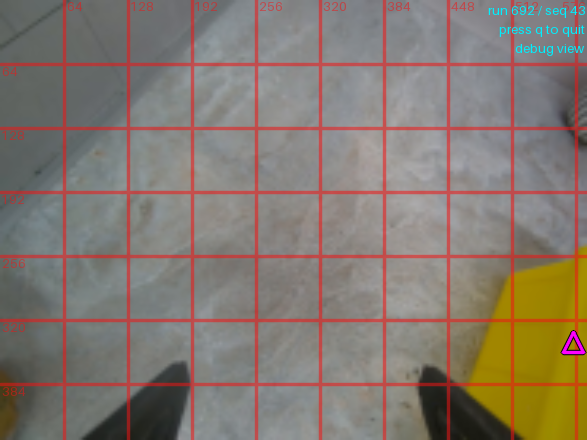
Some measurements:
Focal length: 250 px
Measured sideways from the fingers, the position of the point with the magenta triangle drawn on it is 7.5 inches to the right.
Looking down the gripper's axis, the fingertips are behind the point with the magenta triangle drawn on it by 2.3 inches.
